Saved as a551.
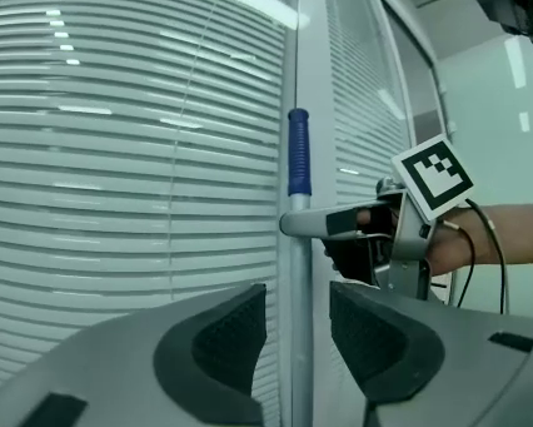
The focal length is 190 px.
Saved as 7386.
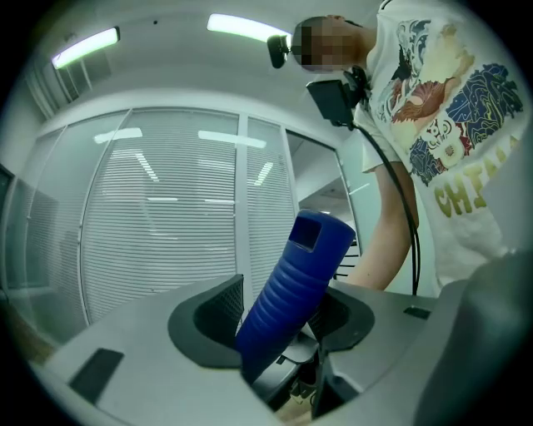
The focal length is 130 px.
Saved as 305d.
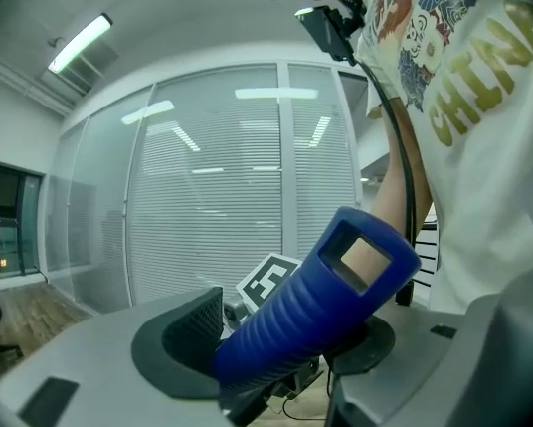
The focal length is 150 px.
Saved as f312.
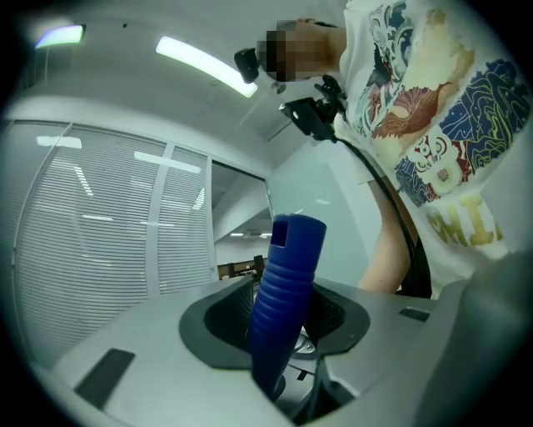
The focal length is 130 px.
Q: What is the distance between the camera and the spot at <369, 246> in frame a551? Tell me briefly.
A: Roughly 16.0 cm from the viewpoint.
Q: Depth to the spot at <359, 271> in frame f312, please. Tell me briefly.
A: 103.1 cm or so.
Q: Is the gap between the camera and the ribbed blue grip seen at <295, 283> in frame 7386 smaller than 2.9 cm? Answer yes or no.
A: no
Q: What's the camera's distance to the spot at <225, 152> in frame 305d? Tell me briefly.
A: I'd estimate 94.8 cm.
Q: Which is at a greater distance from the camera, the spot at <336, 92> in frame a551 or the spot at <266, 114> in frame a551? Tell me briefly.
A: The spot at <336, 92> in frame a551.
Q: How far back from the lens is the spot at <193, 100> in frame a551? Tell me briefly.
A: 21.3 cm or so.
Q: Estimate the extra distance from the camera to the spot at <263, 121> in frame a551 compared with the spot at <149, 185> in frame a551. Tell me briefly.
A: I'd say 6.0 cm.
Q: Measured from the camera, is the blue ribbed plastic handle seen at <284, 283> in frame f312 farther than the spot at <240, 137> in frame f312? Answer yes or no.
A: no
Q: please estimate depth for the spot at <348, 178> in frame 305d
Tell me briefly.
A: The camera is 91.6 cm from the spot at <348, 178> in frame 305d.
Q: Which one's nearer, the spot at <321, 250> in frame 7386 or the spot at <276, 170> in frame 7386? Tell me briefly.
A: The spot at <321, 250> in frame 7386 is closer.
